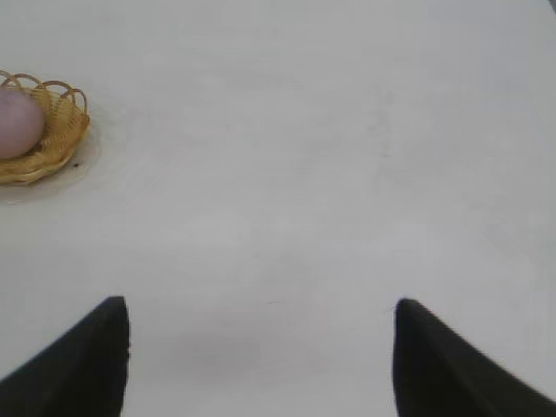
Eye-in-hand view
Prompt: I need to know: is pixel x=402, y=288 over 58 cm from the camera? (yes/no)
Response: no

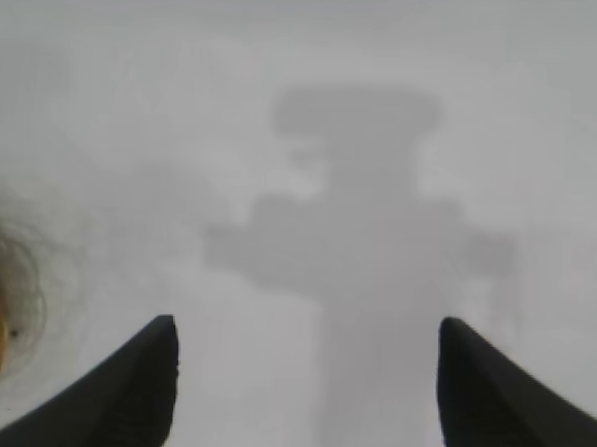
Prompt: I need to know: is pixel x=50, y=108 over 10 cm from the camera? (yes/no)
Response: yes

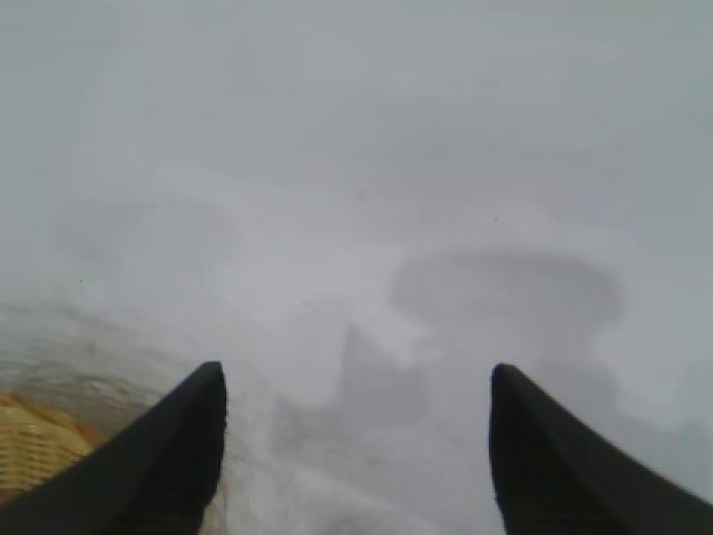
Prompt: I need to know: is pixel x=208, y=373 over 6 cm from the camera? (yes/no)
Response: yes

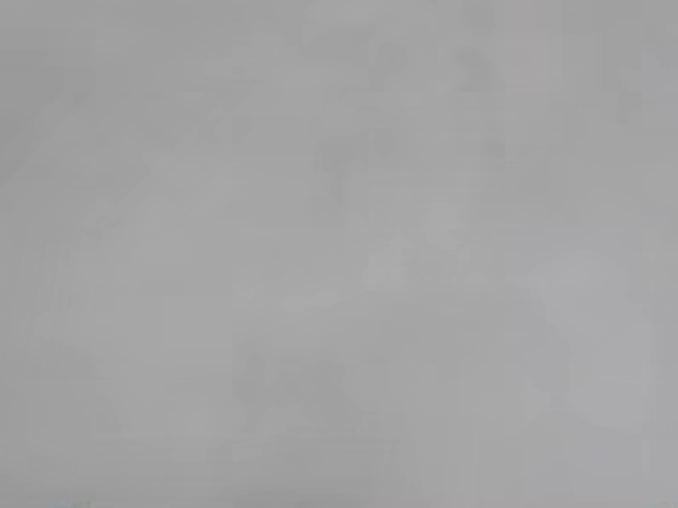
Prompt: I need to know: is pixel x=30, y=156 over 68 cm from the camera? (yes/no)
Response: no

